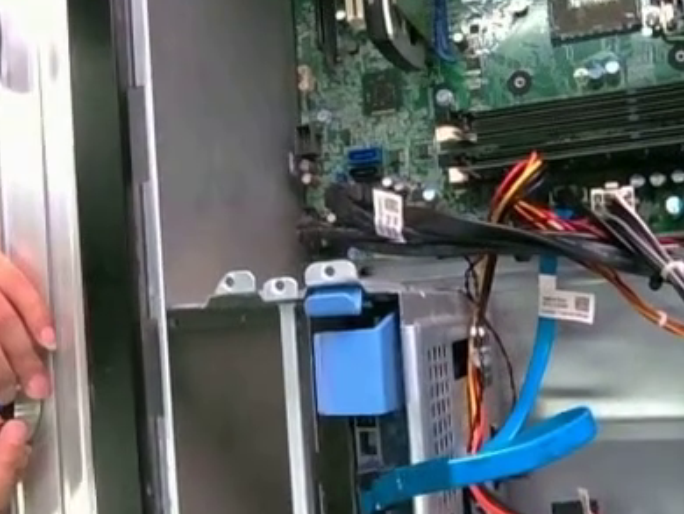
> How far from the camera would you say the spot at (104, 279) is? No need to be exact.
Estimated at 23 centimetres.
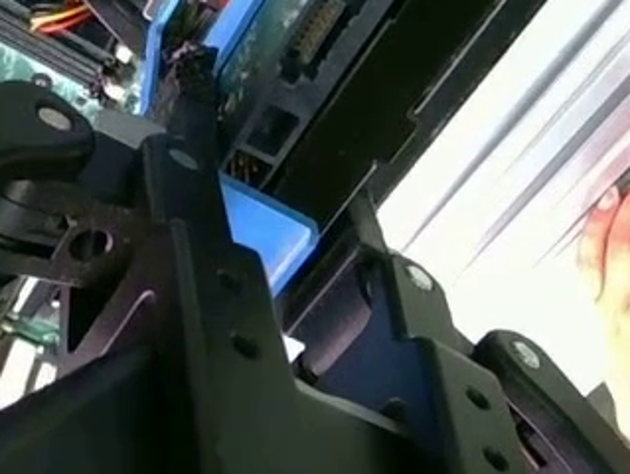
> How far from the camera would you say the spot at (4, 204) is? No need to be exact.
Estimated at 10 centimetres.
